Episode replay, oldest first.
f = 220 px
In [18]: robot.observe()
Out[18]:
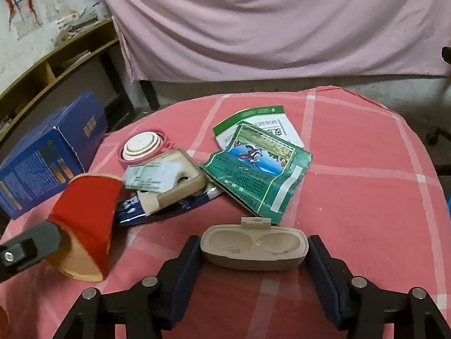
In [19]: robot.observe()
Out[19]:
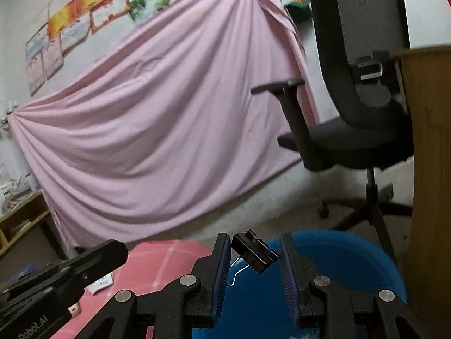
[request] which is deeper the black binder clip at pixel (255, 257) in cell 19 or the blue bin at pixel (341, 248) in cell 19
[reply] the blue bin
